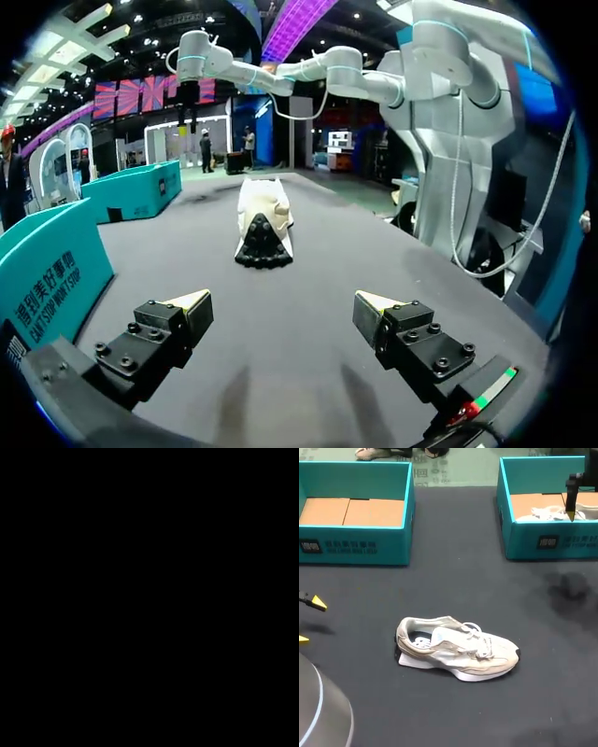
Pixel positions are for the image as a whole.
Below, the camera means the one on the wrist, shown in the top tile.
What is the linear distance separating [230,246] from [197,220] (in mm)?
178

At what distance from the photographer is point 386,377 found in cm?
12.5

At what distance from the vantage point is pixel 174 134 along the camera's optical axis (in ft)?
15.255

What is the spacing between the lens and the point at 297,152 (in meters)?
6.477

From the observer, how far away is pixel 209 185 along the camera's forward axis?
894 millimetres

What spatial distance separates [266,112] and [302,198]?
6.179m

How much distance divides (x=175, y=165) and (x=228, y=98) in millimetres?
5971

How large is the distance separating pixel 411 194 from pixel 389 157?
3.611 m

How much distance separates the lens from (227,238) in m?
0.387

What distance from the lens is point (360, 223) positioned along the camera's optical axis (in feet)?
1.532

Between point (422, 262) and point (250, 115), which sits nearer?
point (422, 262)

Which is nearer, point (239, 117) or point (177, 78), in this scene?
point (177, 78)

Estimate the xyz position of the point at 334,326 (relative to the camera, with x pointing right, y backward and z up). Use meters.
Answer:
(0.045, -0.194, -0.113)

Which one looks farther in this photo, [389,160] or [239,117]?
[239,117]

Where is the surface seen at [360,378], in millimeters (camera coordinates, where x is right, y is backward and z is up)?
(62, -130, -140)

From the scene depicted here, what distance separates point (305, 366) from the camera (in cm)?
14.7

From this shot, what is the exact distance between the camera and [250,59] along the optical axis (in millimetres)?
3892
